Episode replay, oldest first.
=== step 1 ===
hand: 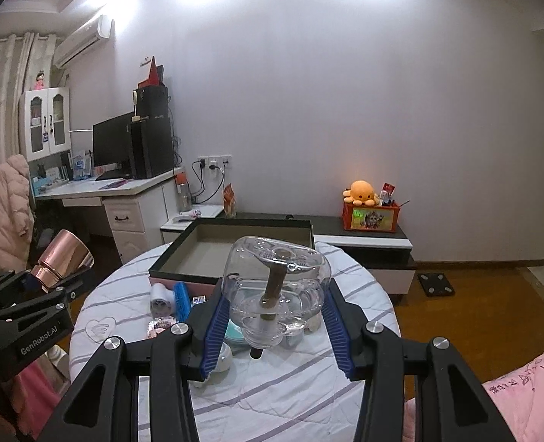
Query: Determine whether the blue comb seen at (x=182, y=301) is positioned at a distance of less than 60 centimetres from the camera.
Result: Yes.
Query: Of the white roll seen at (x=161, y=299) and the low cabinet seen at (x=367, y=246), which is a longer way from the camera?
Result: The low cabinet.
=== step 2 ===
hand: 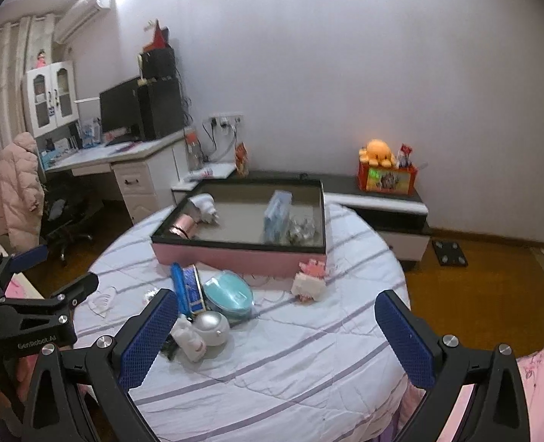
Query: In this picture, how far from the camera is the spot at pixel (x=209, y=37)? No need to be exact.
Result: 112 centimetres.
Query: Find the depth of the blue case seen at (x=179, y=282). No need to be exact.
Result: 31 centimetres.
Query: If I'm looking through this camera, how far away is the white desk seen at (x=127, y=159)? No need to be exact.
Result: 109 centimetres.
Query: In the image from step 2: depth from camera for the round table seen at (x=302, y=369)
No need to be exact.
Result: 22 centimetres.
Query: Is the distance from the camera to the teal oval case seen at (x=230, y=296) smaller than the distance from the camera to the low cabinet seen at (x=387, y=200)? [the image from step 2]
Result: Yes.
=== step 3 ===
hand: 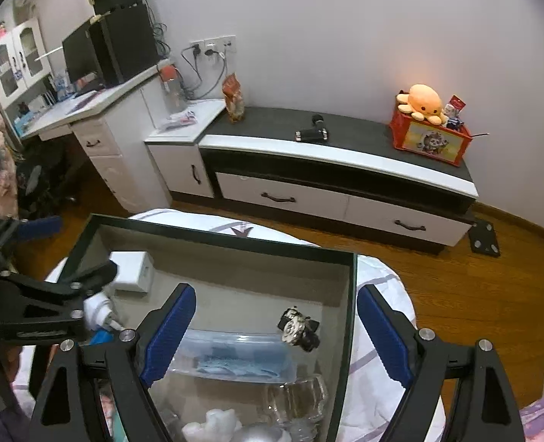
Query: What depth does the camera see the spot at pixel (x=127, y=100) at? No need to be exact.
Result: 78 centimetres.
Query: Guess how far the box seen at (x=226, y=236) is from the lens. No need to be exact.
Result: 19 centimetres.
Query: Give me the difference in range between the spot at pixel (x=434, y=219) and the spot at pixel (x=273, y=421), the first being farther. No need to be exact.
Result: 68 centimetres.
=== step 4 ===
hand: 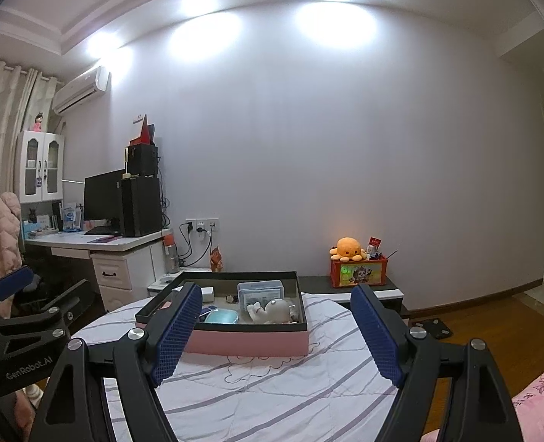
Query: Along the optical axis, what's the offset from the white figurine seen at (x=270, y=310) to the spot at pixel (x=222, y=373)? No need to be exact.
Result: -10 centimetres.
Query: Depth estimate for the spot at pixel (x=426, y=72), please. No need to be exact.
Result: 126 centimetres.
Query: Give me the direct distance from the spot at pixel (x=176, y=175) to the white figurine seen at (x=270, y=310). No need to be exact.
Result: 143 centimetres.
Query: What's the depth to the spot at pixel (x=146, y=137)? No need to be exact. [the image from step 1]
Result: 120 centimetres.
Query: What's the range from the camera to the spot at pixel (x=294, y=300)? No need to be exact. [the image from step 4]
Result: 50 centimetres.
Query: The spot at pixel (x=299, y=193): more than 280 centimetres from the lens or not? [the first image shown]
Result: No.
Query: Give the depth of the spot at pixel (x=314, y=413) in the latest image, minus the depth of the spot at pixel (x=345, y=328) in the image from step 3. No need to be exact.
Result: 5 centimetres.
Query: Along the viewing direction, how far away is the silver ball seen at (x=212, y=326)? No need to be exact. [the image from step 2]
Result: 24 centimetres.
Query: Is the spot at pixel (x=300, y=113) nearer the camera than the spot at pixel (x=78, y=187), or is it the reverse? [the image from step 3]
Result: The spot at pixel (x=300, y=113).
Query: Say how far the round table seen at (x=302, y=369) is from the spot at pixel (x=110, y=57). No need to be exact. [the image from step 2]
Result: 232 centimetres.
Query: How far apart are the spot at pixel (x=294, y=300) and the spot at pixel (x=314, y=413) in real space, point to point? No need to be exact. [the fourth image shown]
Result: 31 centimetres.
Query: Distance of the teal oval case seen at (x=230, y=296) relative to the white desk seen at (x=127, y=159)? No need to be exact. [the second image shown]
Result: 119 centimetres.
